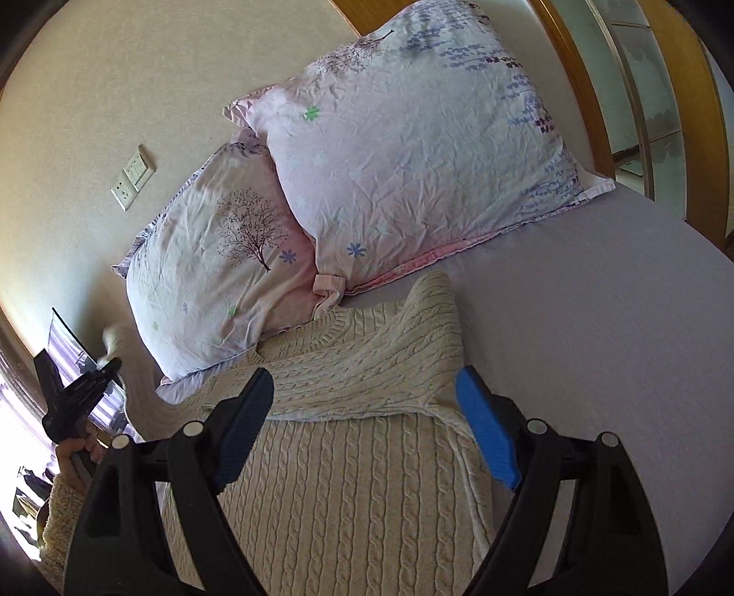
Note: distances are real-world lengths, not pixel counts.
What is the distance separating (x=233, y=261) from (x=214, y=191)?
12.4 centimetres

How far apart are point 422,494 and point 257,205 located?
0.44 meters

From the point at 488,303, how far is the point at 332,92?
329mm

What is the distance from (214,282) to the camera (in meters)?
0.43

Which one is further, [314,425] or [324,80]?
[324,80]

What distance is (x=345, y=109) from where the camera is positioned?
297 millimetres

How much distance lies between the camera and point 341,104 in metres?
0.30

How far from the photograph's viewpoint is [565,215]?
30.3 centimetres

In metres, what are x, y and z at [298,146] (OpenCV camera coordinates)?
(-0.094, -0.212, 0.341)

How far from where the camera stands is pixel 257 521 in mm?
198

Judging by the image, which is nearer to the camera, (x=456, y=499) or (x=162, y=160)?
(x=456, y=499)

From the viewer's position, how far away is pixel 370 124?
0.960ft

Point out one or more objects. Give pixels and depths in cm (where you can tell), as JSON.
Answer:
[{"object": "cream cable-knit sweater", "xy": [339, 477]}, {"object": "lilac bed sheet", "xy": [597, 330], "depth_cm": 18.0}, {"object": "socket plate", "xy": [130, 177]}]

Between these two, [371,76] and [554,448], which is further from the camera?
[371,76]

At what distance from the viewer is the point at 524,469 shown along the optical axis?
0.06 metres

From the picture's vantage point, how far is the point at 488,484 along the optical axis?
0.474ft

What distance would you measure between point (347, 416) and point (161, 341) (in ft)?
1.62

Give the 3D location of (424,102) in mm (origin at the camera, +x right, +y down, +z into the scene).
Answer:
(68, -232, 268)
